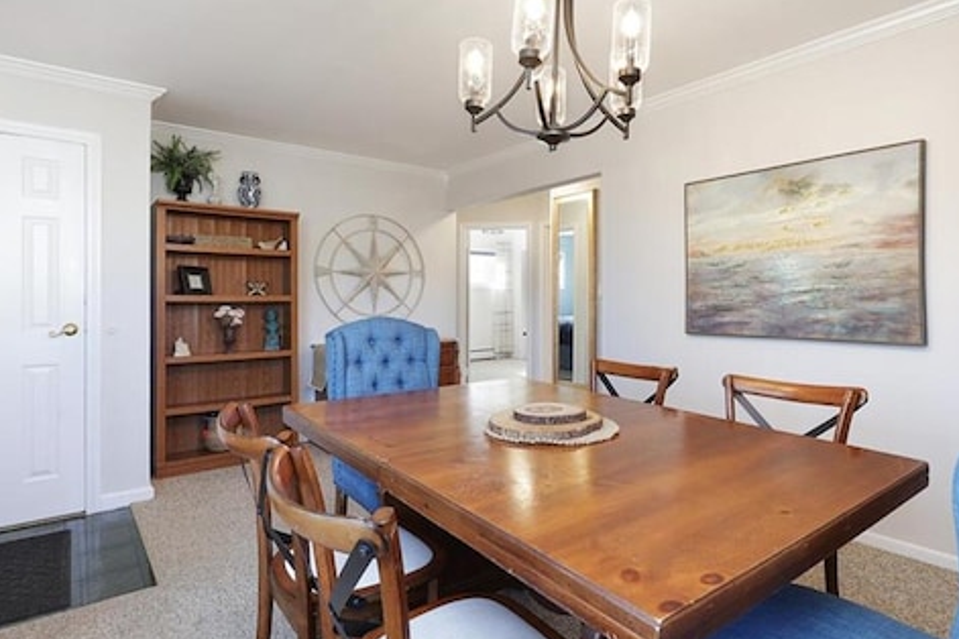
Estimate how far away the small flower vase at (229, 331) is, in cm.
422.3
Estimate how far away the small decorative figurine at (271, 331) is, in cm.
446.1
